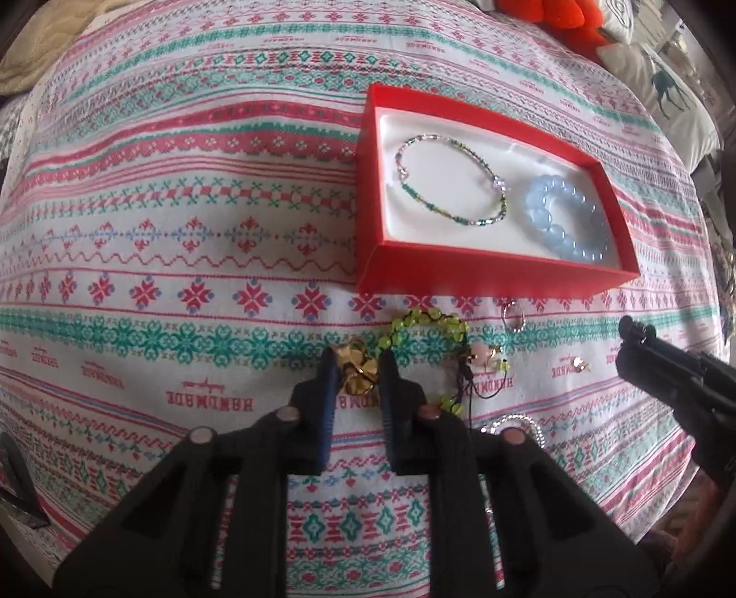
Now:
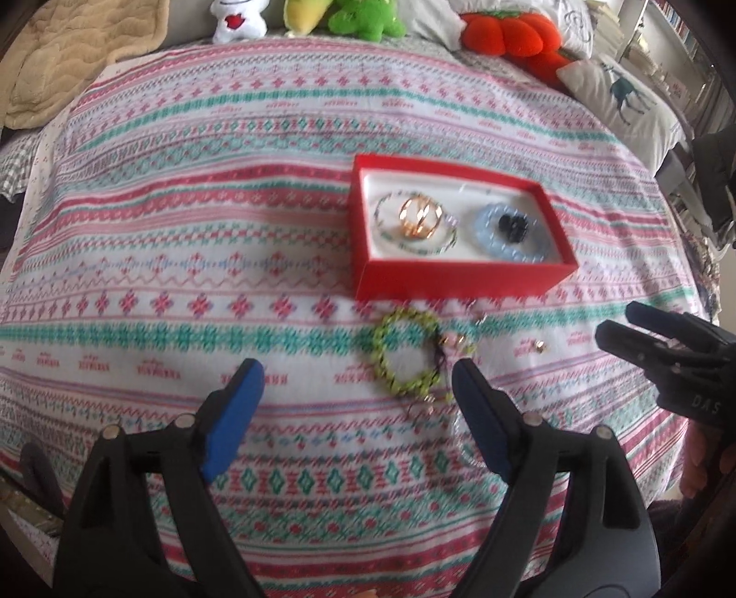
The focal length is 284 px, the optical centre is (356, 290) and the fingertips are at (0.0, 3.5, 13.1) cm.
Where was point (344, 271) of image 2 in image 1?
[343, 248]
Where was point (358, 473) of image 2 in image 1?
[343, 520]
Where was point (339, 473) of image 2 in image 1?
[318, 519]
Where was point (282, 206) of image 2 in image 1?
[265, 154]
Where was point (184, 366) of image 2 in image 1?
[126, 374]
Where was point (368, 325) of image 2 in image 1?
[371, 330]
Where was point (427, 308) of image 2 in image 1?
[454, 310]
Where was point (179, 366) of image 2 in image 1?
[121, 374]
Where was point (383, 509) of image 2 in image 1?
[370, 561]
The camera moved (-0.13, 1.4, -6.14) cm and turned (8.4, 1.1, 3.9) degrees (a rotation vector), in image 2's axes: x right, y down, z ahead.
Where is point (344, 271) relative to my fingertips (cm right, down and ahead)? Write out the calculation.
Match in image 1: (343, 248)
Lens distortion: small
With the camera's turn undone = (343, 248) rotated by (-8.4, -1.1, -3.9) degrees = (336, 291)
Disparity in y = 291 − 271 = 20 px
Pixels from centre = 291 − 290 = 1 px
Depth = (focal length × move down − pixels from centre × move ahead) ÷ disparity = (284 × 1.4 − 1 × (-6.14)) ÷ 20 = (397.6 − (-6.14)) ÷ 20 = 403.74 ÷ 20 = 20.2 cm
Right of the camera = (x − centre x) × depth ÷ focal length = (344 − 356) × 20.2 ÷ 284 = -0.9 cm
Down from the camera = (y − centre y) × depth ÷ focal length = (271 − 290) × 20.2 ÷ 284 = -1.4 cm
From the fingertips = (right, down, depth) − fingertips = (-0.9, -1.4, 20.2) − (0.0, 3.5, 13.1) = (-0.9, -4.9, 7.1) cm
If I closed now, would that point be between the fingertips? no
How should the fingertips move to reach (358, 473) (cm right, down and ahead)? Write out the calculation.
Match in image 1: (343, 520)
Lens distortion: too large to triangulate
Depth by eye ≈ 14.8 cm
Right of the camera ≈ 0.2 cm
Down from the camera ≈ 11.2 cm
From the fingertips = (right, down, depth) − fingertips = (0.2, 11.2, 14.8) − (0.0, 3.5, 13.1) = (0.2, 7.7, 1.7) cm
If I closed now, would that point be between the fingertips? no
